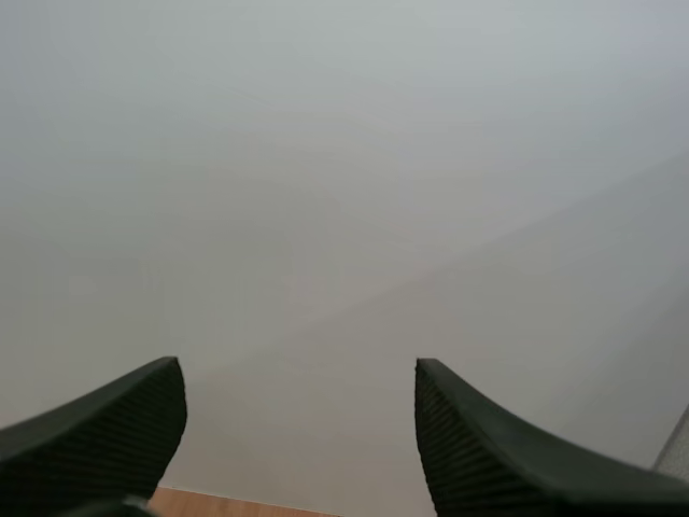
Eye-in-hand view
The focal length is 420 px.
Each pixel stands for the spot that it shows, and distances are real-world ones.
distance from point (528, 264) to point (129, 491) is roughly 397 mm
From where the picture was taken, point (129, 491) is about 88 mm away.
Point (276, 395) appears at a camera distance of 496 mm.
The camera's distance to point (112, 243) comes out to 421 mm.
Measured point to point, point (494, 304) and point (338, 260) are 169 mm apart.
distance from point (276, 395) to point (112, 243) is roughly 246 mm
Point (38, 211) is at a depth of 410 mm.
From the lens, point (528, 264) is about 412 mm away.
